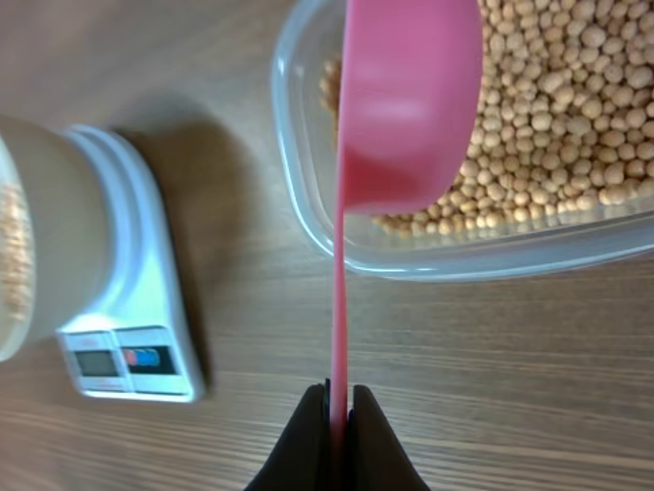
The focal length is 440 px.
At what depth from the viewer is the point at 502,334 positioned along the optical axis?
0.215m

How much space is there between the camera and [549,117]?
0.167m

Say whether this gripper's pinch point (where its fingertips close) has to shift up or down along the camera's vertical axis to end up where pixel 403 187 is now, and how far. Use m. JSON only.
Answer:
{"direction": "up", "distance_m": 0.050}

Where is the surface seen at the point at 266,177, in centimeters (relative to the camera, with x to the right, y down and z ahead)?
(-3.8, -4.3, 28.1)

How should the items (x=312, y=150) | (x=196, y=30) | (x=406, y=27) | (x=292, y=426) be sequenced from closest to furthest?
(x=292, y=426) < (x=406, y=27) < (x=312, y=150) < (x=196, y=30)

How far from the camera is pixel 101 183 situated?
0.982ft

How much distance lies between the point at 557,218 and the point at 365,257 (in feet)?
0.242

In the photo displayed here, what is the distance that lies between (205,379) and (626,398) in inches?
10.58

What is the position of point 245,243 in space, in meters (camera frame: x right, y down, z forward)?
(-0.054, -0.001, 0.297)

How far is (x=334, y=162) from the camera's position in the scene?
0.187m

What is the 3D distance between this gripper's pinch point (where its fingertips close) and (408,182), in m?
0.060

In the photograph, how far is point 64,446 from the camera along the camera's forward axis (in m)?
0.467

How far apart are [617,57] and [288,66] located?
12.3 centimetres

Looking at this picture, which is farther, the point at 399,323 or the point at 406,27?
the point at 399,323

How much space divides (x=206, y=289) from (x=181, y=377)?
65mm

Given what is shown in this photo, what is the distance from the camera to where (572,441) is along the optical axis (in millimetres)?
203

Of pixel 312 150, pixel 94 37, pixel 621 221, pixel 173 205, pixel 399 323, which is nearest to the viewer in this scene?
pixel 621 221

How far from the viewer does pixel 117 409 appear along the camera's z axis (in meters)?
0.404

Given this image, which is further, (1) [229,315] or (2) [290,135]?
(1) [229,315]

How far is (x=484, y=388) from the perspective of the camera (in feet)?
0.729

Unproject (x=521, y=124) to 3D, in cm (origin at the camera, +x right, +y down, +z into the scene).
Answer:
(7.8, -4.8, 17.3)

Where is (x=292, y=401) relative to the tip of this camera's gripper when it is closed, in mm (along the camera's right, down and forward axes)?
(-25, 68, 197)

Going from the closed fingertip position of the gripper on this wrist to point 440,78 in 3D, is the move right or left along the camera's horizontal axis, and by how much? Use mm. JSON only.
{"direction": "right", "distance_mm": 25}

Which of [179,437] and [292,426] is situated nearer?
[292,426]

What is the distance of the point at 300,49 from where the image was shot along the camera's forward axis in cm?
17.6

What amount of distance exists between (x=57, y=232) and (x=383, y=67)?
231mm

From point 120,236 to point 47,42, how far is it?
222mm
